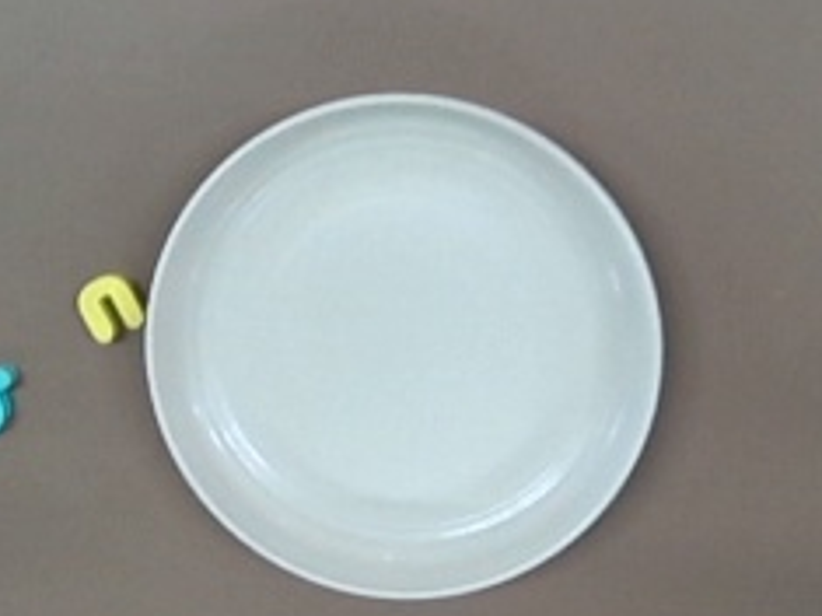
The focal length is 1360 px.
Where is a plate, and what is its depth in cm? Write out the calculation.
Pixel: (407, 306)
Edge pixels: (148, 346), (659, 346)
Size in pixels = 659 - 148 = 511 px
True size ~ 19.9 cm
Depth = focal length * true size / size in pixels = 1360 * 19.9 / 511 = 53.0 cm
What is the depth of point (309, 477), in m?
0.56
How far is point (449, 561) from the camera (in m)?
0.56
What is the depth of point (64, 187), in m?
0.54
